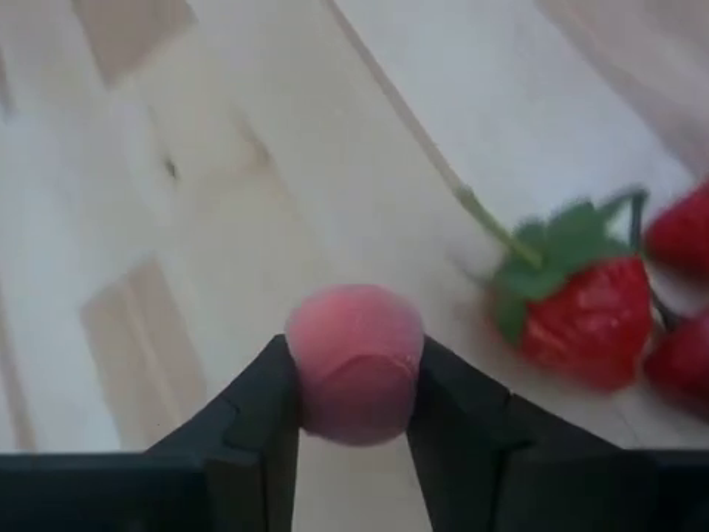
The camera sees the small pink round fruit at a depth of 0.086 metres.
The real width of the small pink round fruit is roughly 0.023 metres.
